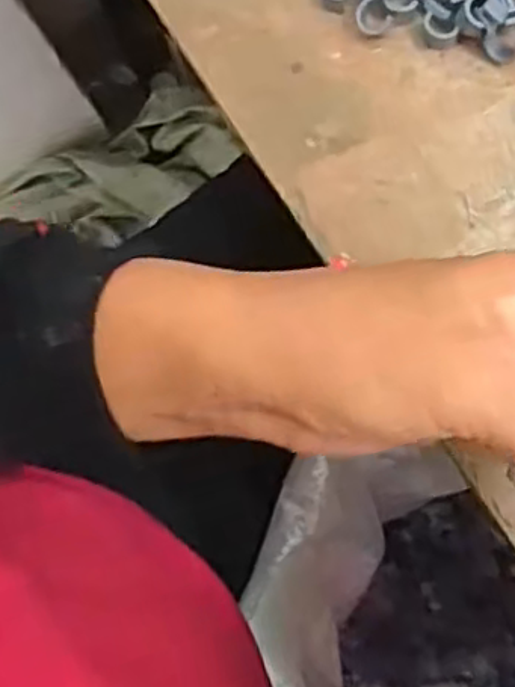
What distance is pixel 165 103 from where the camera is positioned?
1.00m

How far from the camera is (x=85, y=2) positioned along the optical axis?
1033 millimetres

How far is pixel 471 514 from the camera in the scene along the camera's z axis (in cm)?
79.5

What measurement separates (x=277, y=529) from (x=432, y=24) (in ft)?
0.91

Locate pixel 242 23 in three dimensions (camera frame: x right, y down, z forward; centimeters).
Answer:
(-0.6, -13.7, 36.1)

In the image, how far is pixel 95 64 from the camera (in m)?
1.15

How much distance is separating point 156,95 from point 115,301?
0.82 metres

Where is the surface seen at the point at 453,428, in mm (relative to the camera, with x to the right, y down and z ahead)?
(49, 21, 212)

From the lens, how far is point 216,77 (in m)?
0.36

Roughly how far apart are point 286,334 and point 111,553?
18.6cm

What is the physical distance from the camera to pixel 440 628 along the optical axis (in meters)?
0.81

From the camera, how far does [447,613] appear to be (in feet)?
2.61

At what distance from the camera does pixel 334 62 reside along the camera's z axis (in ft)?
1.16

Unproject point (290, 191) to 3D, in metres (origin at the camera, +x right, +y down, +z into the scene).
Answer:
(0.014, -0.061, 0.339)

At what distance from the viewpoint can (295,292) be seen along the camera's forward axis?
231 mm
